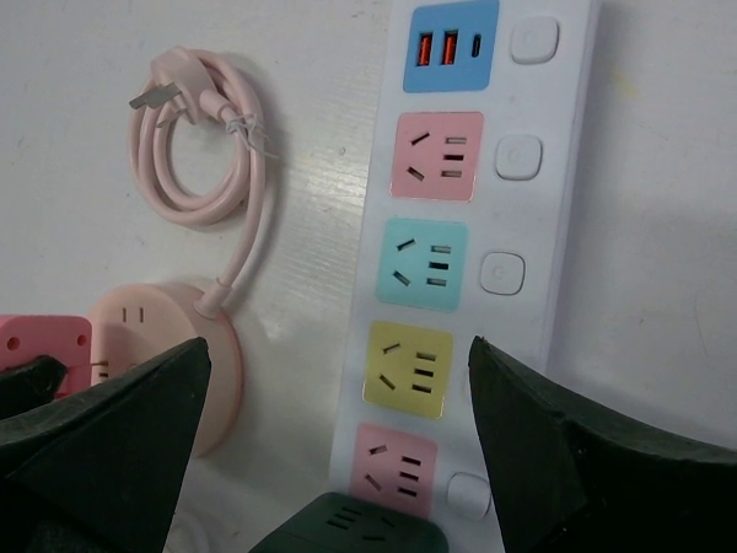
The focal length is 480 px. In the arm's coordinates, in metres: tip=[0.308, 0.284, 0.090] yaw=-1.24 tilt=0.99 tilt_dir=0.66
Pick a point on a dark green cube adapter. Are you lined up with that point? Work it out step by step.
Dark green cube adapter: pixel (344, 548)
Where the gripper would land if lowered vertically: (394, 343)
Offset right in the picture ≈ -0.002 m
Offset up in the picture ≈ -0.066 m
Picture right, in the arm's axes = (cos(yaw), sin(yaw)) = (cos(-1.24), sin(-1.24)) = (0.325, -0.946)
Picture up, in the arm's axes = (-sin(yaw), cos(yaw)) = (0.946, 0.325)
Move = offset right · picture right + offset up · picture up = -0.002 · (0.325, -0.946) + (-0.066) · (0.946, 0.325) = (-0.063, -0.020) m
Goal = tip + move = (0.308, 0.284) + (-0.063, -0.020) = (0.245, 0.264) m
Length of the move = √((-0.063)² + (-0.020)²) = 0.066 m
Lined up (within 0.02 m)? 0.066 ≥ 0.02, so no
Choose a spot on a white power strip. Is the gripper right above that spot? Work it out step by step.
White power strip: pixel (541, 246)
Where the gripper would land if lowered vertically: (394, 343)
Offset right in the picture ≈ 0.055 m
Offset up in the picture ≈ 0.035 m
Picture right, in the arm's axes = (cos(yaw), sin(yaw)) = (cos(-1.24), sin(-1.24)) = (0.325, -0.946)
Picture up, in the arm's axes = (-sin(yaw), cos(yaw)) = (0.946, 0.325)
Move = offset right · picture right + offset up · picture up = 0.055 · (0.325, -0.946) + 0.035 · (0.946, 0.325) = (0.051, -0.041) m
Goal = tip + move = (0.308, 0.284) + (0.051, -0.041) = (0.359, 0.243) m
Length of the move = √(0.051² + (-0.041)²) = 0.065 m
Lined up (within 0.02 m)? 0.065 ≥ 0.02, so no
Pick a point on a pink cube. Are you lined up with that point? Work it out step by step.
Pink cube: pixel (25, 344)
Where the gripper would land if lowered vertically: (394, 343)
Offset right in the picture ≈ -0.152 m
Offset up in the picture ≈ -0.004 m
Picture right, in the arm's axes = (cos(yaw), sin(yaw)) = (cos(-1.24), sin(-1.24)) = (0.325, -0.946)
Picture up, in the arm's axes = (-sin(yaw), cos(yaw)) = (0.946, 0.325)
Move = offset right · picture right + offset up · picture up = -0.152 · (0.325, -0.946) + (-0.004) · (0.946, 0.325) = (-0.053, 0.142) m
Goal = tip + move = (0.308, 0.284) + (-0.053, 0.142) = (0.255, 0.426) m
Length of the move = √((-0.053)² + 0.142²) = 0.152 m
Lined up (within 0.02 m)? 0.152 ≥ 0.02, so no
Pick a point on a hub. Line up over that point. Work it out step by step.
Hub: pixel (155, 332)
Where the gripper would land if lowered vertically: (394, 343)
Offset right in the picture ≈ -0.131 m
Offset up in the picture ≈ 0.001 m
Picture right, in the arm's axes = (cos(yaw), sin(yaw)) = (cos(-1.24), sin(-1.24)) = (0.325, -0.946)
Picture up, in the arm's axes = (-sin(yaw), cos(yaw)) = (0.946, 0.325)
Move = offset right · picture right + offset up · picture up = -0.131 · (0.325, -0.946) + 0.001 · (0.946, 0.325) = (-0.042, 0.124) m
Goal = tip + move = (0.308, 0.284) + (-0.042, 0.124) = (0.266, 0.408) m
Length of the move = √((-0.042)² + 0.124²) = 0.131 m
Lined up to begin with (within 0.02 m)? 0.131 ≥ 0.02, so no
